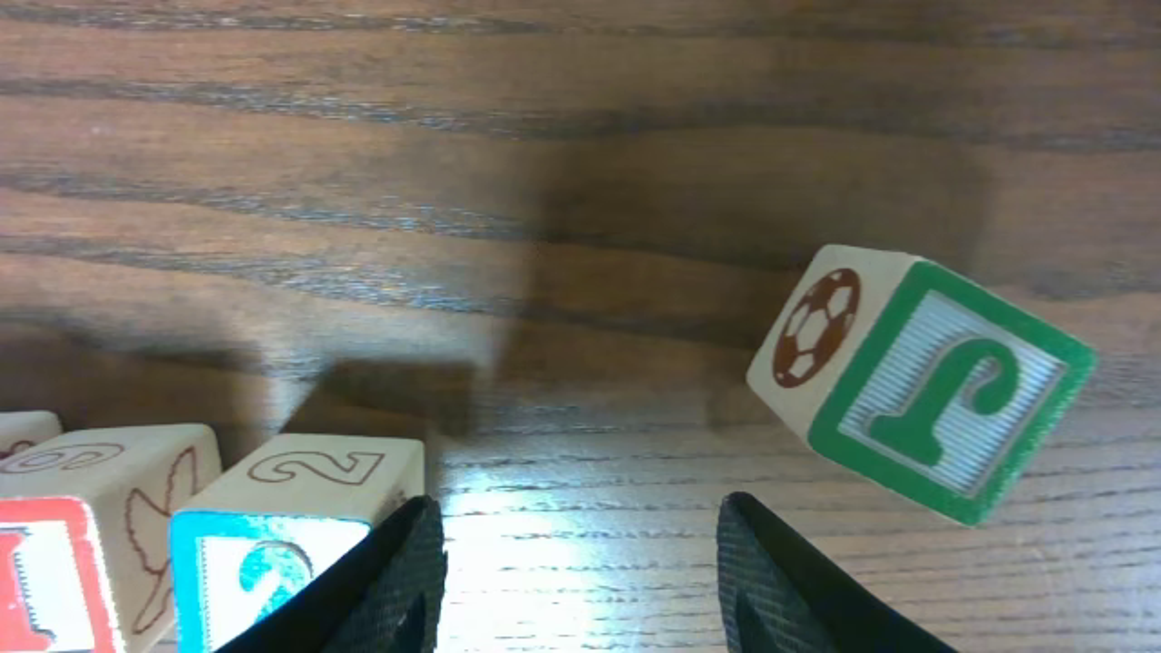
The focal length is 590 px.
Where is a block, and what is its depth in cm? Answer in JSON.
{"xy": [920, 380], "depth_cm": 7.9}
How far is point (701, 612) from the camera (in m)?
0.120
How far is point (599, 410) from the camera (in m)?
0.112
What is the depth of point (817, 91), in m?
0.101
